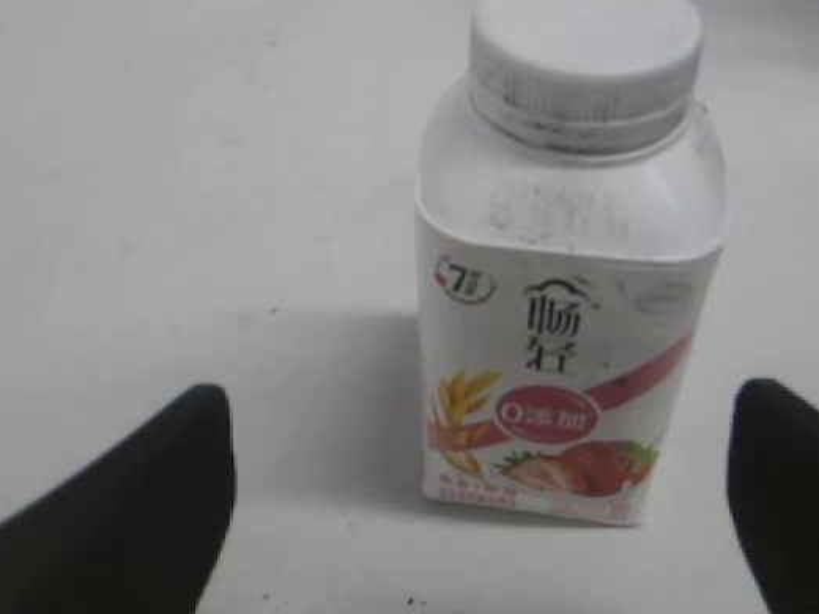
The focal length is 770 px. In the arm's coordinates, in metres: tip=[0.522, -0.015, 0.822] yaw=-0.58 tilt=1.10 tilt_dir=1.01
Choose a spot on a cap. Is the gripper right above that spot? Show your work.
Cap: at (585, 51)
Going straight down, the gripper lands at: (491, 589)
Gap right in the image: about 0.018 m
Gap up in the image: about 0.046 m
Image right, in the arm's axes = (cos(yaw), sin(yaw)) = (cos(-0.58), sin(-0.58)) = (0.836, -0.548)
Image up, in the arm's axes = (-sin(yaw), cos(yaw)) = (0.548, 0.836)
Move = gap right * image right + gap up * image up = 0.018 * (0.836, -0.548) + 0.046 * (0.548, 0.836) = (0.040, 0.029) m
Target = tip + move = (0.522, -0.015) + (0.040, 0.029) = (0.562, 0.014) m
Distance to move = sqrt(0.040^2 + 0.029^2) = 0.049 m
Lined up (within 0.02 m)? 0.049 >= 0.02, so no
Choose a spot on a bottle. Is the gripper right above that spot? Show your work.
Bottle: at (570, 203)
Going straight down, the gripper lands at: (491, 589)
Gap right in the image: about 0.015 m
Gap up in the image: about 0.032 m
Image right, in the arm's axes = (cos(yaw), sin(yaw)) = (cos(-0.58), sin(-0.58)) = (0.836, -0.548)
Image up, in the arm's axes = (-sin(yaw), cos(yaw)) = (0.548, 0.836)
Move = gap right * image right + gap up * image up = 0.015 * (0.836, -0.548) + 0.032 * (0.548, 0.836) = (0.030, 0.019) m
Target = tip + move = (0.522, -0.015) + (0.030, 0.019) = (0.552, 0.004) m
Distance to move = sqrt(0.030^2 + 0.019^2) = 0.036 m
Lined up (within 0.02 m)? 0.036 >= 0.02, so no
